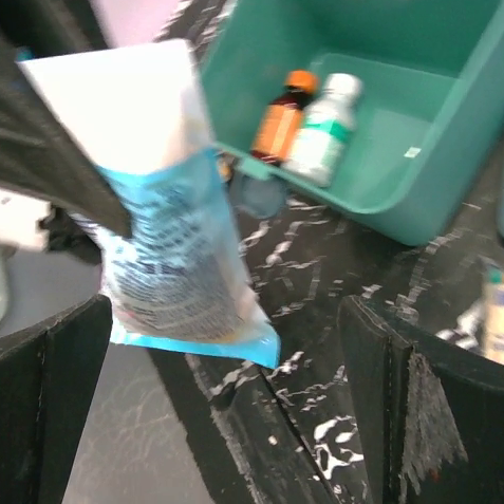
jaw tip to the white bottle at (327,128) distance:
26.3 cm
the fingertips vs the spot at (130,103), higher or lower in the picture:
lower
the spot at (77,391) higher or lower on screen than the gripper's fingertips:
lower
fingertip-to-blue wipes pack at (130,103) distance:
7.9 cm
